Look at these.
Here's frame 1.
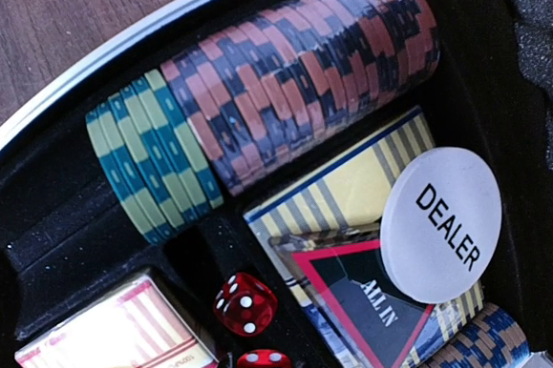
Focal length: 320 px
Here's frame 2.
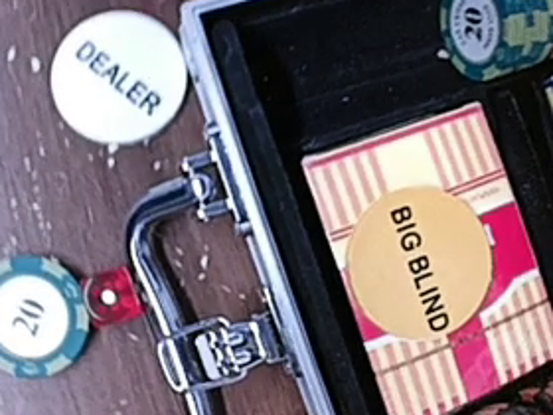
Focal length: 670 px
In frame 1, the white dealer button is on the right.
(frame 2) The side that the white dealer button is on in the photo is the left.
